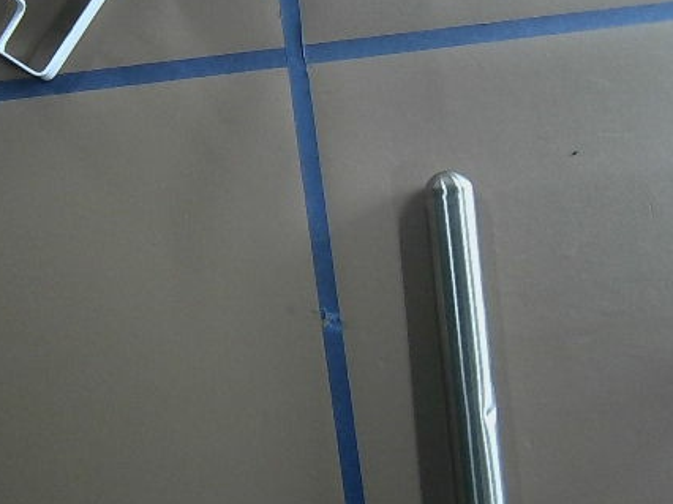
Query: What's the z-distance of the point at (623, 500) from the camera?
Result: 15.6 in
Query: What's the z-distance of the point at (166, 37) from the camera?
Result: 13.8 in
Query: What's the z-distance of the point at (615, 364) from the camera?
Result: 15.4 in
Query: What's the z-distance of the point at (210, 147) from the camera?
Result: 14.0 in
